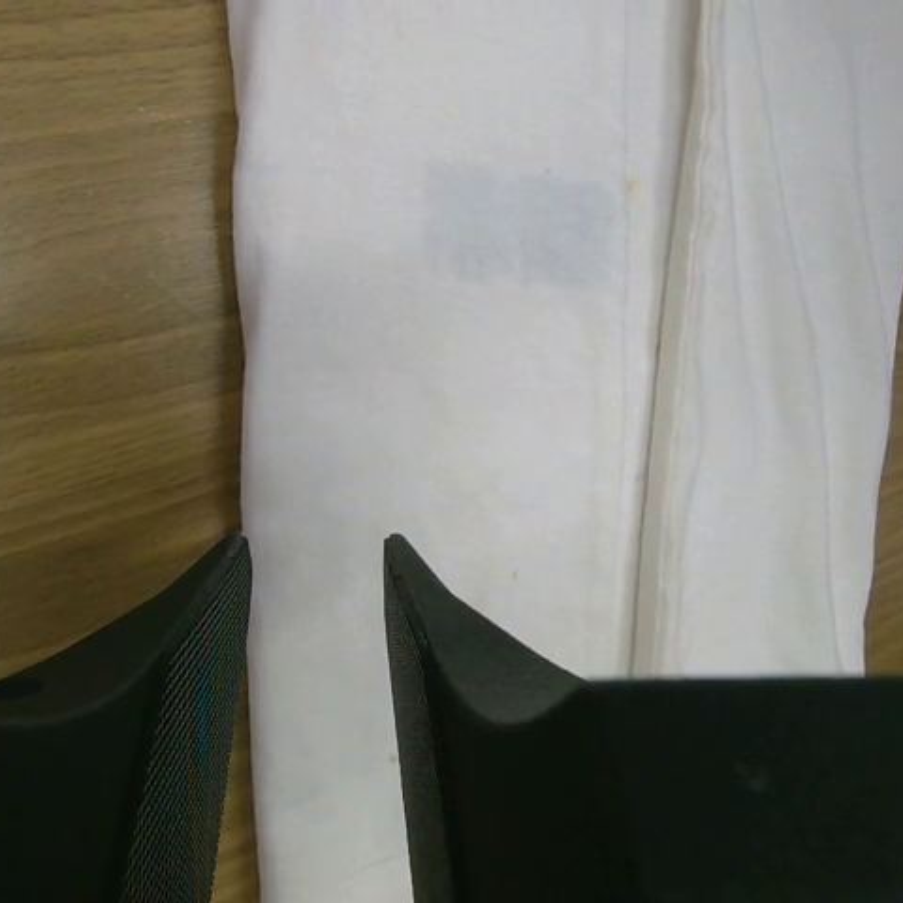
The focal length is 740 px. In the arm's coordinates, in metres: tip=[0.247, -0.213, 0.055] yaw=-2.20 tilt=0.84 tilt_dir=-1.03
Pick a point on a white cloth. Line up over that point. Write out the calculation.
White cloth: pixel (458, 174)
Going straight down, the gripper lands at: (255, 517)
Gap right in the picture: about 0.054 m
Gap up in the picture: about 0.087 m
Picture right, in the arm's axes = (cos(yaw), sin(yaw)) = (cos(-2.20), sin(-2.20)) = (-0.589, -0.808)
Picture up, in the arm's axes = (-sin(yaw), cos(yaw)) = (0.808, -0.589)
Move = gap right * picture right + gap up * picture up = 0.054 * (-0.589, -0.808) + 0.087 * (0.808, -0.589) = (0.038, -0.095) m
Target = tip + move = (0.247, -0.213) + (0.038, -0.095) = (0.285, -0.308) m
Length of the move = sqrt(0.038^2 + (-0.095)^2) = 0.102 m
Lined up before the move (within 0.02 m)? 0.102 >= 0.02, so no
